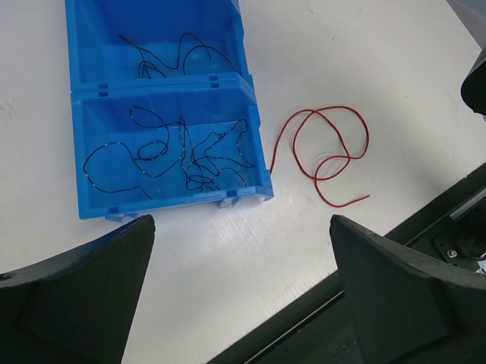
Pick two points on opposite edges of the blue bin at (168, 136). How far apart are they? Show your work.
Physical span ≈ 23.2 cm
Edge pixels: (72, 110), (255, 98)
Span in the image = sqrt((255 - 72)^2 + (110 - 98)^2) = 183 px
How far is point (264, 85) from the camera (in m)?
0.510
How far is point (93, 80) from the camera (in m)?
0.398
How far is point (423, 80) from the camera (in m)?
0.565
